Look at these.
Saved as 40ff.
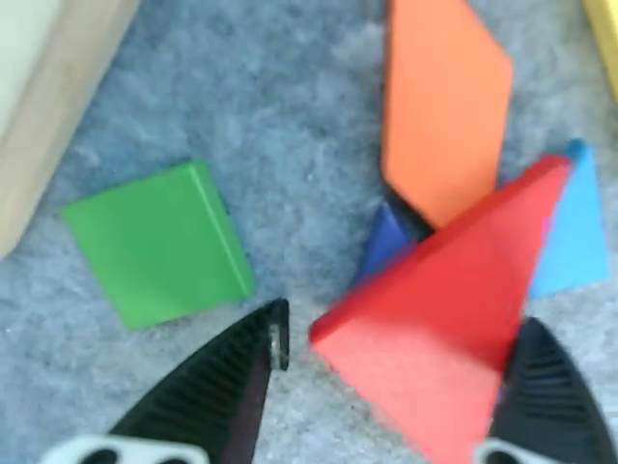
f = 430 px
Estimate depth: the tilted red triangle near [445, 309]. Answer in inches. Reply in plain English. Approximately 3.9 inches.
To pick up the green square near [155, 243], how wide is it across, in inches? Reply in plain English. Around 1.4 inches, I'd say.
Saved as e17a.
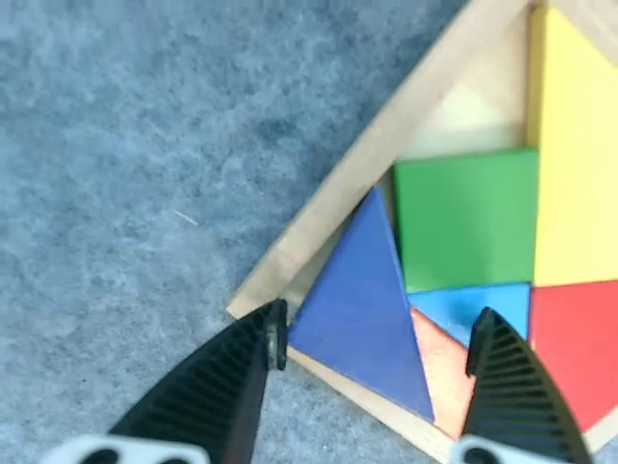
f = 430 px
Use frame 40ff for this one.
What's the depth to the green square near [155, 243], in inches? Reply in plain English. It's about 4.0 inches away.
